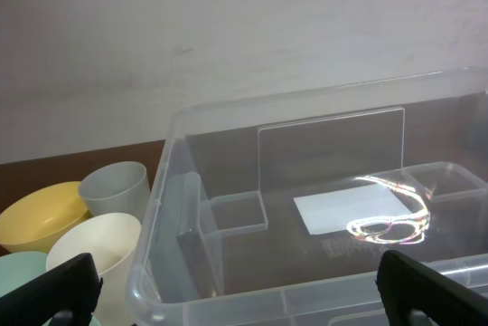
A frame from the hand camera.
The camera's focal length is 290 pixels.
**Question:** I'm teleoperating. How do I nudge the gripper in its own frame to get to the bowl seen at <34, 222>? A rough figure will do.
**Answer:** Go 28cm left, 17cm down and 24cm forward.

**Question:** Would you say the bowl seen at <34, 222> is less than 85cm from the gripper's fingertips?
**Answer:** yep

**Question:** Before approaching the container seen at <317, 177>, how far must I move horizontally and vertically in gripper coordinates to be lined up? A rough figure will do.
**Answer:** The gripper should go 10cm right and 12cm down.

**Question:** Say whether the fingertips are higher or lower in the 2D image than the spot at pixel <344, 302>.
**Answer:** The fingertips are higher in the 2D image.

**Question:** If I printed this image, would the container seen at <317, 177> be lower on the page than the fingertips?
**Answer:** Nope.

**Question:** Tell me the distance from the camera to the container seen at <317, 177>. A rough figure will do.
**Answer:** Depth: 40cm.

